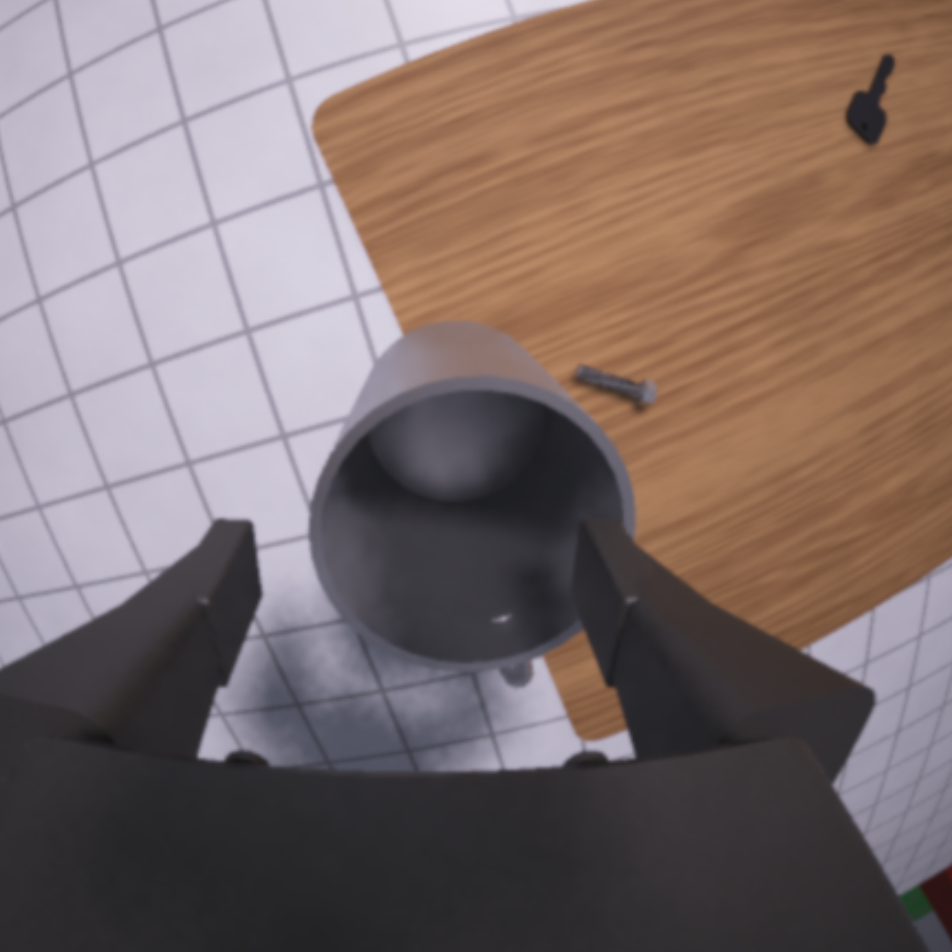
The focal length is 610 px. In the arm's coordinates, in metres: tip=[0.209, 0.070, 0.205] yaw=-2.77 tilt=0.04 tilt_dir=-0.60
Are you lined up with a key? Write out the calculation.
Key: pixel (869, 104)
Spot straight below the gripper: (422, 419)
Error right in the picture ≈ 0.205 m
Error up in the picture ≈ 0.149 m
Picture right, in the arm's axes = (cos(yaw), sin(yaw)) = (cos(-2.77), sin(-2.77)) = (-0.932, -0.363)
Picture up, in the arm's axes = (-sin(yaw), cos(yaw)) = (0.363, -0.932)
Move = error right × picture right + error up × picture up = 0.205 × (-0.932, -0.363) + 0.149 × (0.363, -0.932) = (-0.137, -0.213) m
Goal = tip + move = (0.209, 0.070) + (-0.137, -0.213) = (0.072, -0.143) m
Distance to move = √((-0.137)² + (-0.213)²) = 0.253 m
Lined up (within 0.02 m)? 0.253 ≥ 0.02, so no
